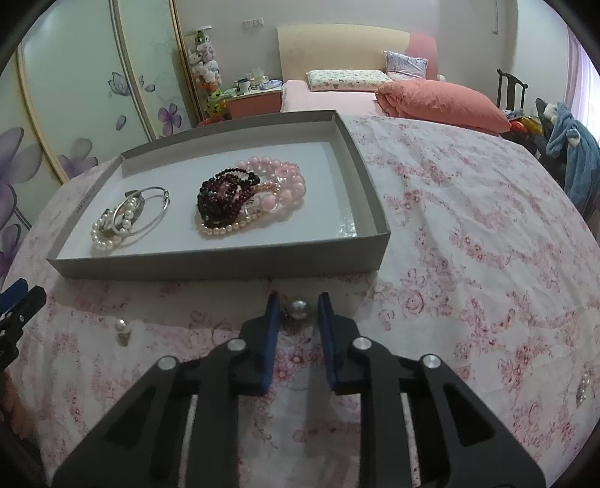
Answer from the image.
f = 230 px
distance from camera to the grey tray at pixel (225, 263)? 12.6 cm
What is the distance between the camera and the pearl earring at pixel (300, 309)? 12.0 cm
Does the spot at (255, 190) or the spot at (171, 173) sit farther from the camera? The spot at (171, 173)
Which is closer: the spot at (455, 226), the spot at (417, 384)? The spot at (417, 384)
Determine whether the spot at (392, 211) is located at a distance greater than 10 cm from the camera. Yes
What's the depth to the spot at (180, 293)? 14.2 cm
